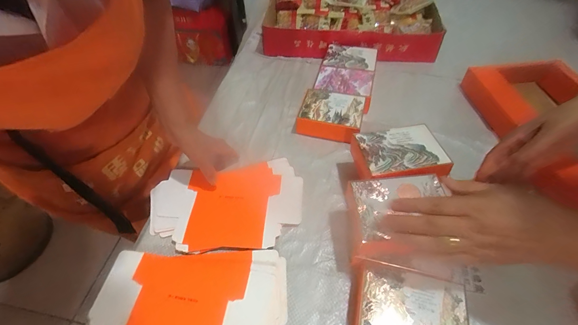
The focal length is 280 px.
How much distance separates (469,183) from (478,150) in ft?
0.974

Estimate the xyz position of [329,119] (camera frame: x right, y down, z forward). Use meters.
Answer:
(0.083, -0.087, 0.570)

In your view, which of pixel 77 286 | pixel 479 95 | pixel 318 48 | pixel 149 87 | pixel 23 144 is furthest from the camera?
pixel 77 286

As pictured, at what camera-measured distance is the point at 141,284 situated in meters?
0.405

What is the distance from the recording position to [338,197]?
503 millimetres

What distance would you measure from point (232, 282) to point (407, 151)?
33.4 centimetres

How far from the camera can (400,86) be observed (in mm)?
732

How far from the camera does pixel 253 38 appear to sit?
33.85 inches

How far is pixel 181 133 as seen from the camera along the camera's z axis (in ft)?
1.428

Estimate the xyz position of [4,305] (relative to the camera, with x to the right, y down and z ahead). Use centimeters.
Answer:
(-106.3, 53.3, 103.9)

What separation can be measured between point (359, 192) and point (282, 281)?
0.572 feet

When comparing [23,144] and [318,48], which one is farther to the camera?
[318,48]

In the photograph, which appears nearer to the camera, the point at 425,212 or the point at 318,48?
the point at 425,212

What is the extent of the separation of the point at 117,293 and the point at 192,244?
0.382 ft

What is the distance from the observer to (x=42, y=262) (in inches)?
44.18

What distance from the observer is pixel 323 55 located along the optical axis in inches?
30.06

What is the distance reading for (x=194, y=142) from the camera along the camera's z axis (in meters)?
0.447

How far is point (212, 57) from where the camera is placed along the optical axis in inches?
74.69

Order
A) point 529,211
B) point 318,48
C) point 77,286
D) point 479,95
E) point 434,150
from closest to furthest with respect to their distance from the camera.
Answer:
1. point 529,211
2. point 434,150
3. point 479,95
4. point 318,48
5. point 77,286

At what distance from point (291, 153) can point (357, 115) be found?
0.156 meters

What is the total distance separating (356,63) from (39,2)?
63.2 centimetres

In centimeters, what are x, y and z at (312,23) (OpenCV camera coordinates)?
(7.4, -44.3, 88.4)

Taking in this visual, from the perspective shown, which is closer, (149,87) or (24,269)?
(149,87)
